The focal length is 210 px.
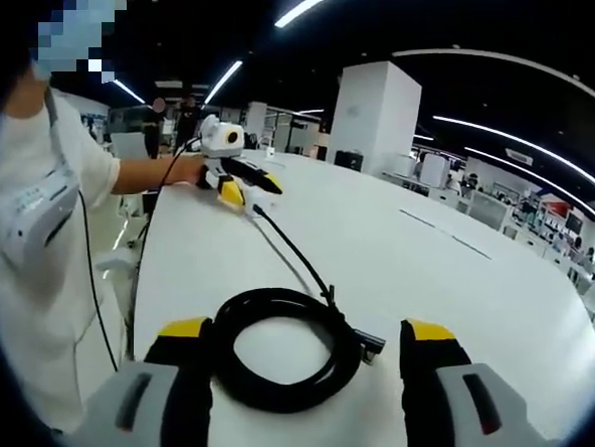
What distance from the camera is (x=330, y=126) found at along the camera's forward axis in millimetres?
3677

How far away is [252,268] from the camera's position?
0.199 meters

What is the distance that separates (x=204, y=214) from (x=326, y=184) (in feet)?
1.581

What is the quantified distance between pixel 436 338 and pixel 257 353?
9.9cm

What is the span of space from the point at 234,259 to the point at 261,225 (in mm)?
101

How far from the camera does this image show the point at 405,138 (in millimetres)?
3030

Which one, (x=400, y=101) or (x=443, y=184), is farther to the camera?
(x=400, y=101)

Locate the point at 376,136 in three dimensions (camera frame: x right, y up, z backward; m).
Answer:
(1.122, 1.264, -2.739)

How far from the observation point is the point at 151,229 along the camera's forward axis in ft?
0.754

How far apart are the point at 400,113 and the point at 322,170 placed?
108.16 inches

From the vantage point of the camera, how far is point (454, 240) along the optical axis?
0.398 metres

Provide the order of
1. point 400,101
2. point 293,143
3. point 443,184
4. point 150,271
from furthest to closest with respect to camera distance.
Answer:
point 293,143 → point 400,101 → point 443,184 → point 150,271

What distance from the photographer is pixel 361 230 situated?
0.349 metres

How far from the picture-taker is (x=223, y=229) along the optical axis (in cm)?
26.7

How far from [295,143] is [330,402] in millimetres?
6362

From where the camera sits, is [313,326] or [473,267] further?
[473,267]

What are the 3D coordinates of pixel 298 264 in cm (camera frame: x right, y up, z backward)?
(0.0, -4.2, -21.9)

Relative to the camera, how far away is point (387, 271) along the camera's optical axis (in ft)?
0.761

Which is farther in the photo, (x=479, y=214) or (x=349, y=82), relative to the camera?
(x=349, y=82)

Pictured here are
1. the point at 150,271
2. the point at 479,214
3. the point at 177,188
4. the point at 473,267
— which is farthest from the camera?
the point at 479,214

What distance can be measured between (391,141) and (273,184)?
3.170 meters

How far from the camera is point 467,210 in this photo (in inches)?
63.07

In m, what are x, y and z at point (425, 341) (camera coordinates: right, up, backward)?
(0.050, -0.046, -0.063)
